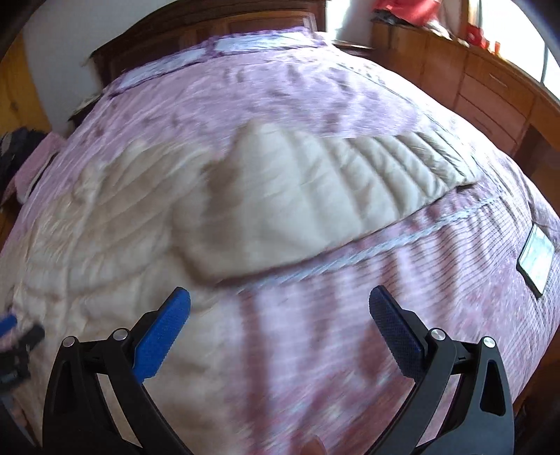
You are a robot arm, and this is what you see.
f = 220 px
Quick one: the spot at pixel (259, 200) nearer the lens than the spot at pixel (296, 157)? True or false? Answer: true
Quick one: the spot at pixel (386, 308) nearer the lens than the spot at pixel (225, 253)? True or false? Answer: true
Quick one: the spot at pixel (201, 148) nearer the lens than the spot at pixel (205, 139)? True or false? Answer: true
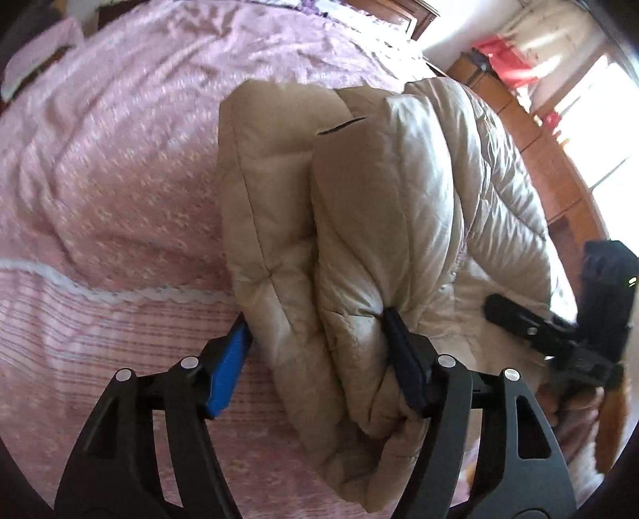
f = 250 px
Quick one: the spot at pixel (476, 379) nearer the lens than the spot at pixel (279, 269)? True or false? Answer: true
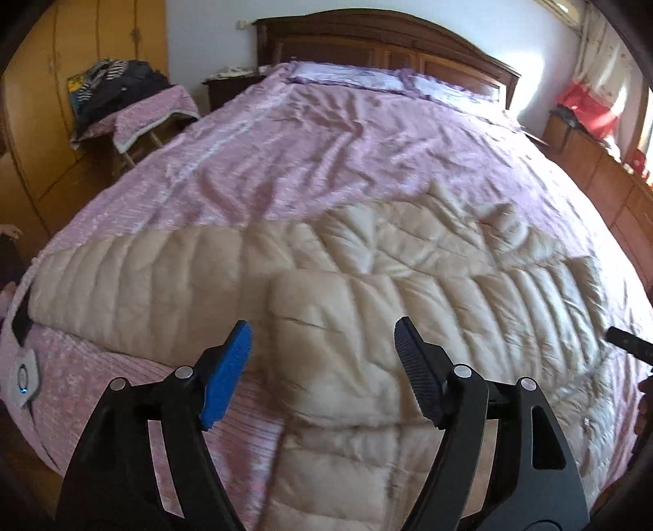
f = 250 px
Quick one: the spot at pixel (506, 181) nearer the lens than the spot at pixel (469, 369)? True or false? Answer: false
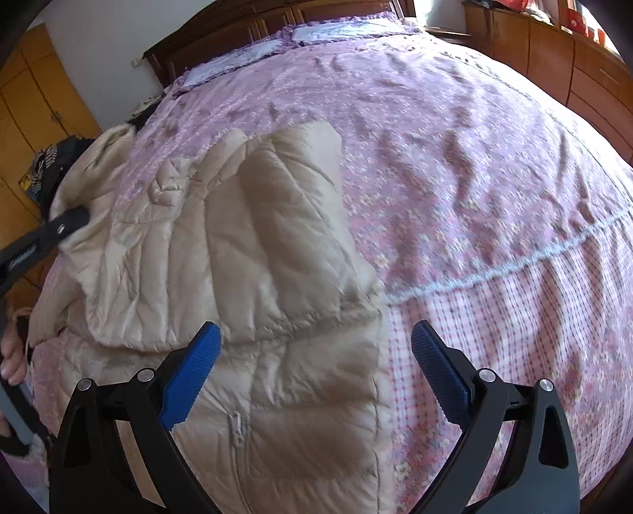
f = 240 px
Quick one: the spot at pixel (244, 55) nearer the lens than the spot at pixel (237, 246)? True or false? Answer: false
